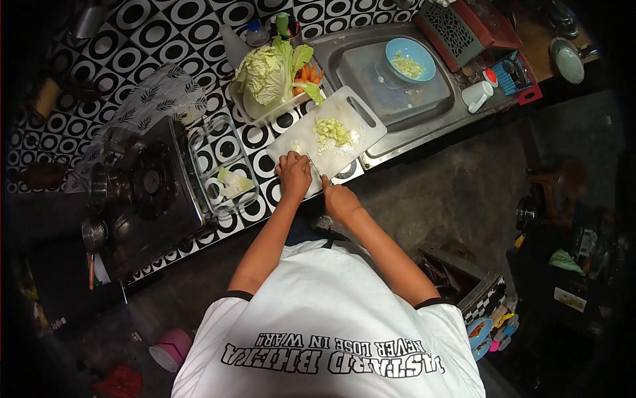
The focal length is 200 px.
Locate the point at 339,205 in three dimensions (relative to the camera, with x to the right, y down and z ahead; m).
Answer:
(0.045, 0.012, 0.437)

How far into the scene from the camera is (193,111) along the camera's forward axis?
1.874ft

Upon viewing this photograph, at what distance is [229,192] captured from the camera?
1.894 ft

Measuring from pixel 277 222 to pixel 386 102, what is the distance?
471mm

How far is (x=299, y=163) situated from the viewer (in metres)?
0.519

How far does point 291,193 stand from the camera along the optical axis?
503 millimetres

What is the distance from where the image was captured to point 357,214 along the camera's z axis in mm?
420

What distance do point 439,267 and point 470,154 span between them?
3.340 ft

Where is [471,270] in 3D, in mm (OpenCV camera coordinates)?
(801, 369, 800)

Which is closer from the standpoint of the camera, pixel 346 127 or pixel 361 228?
pixel 361 228

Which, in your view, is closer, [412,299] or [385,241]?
[412,299]

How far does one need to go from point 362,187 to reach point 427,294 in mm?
1118

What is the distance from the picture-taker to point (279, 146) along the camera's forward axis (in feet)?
1.914

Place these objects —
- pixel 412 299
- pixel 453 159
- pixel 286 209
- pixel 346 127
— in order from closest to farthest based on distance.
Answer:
pixel 412 299
pixel 286 209
pixel 346 127
pixel 453 159

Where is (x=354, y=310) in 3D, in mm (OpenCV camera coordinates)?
(54, 170, 278)

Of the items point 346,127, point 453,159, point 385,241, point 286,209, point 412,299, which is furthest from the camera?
point 453,159

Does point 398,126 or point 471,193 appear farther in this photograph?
point 471,193

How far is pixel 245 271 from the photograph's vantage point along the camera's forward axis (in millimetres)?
350

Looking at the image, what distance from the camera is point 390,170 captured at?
138.9 centimetres

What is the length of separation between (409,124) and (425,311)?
56.2 centimetres

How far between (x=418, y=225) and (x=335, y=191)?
1.221 meters

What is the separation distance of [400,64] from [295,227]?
0.751 m

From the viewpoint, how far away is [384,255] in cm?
36.2
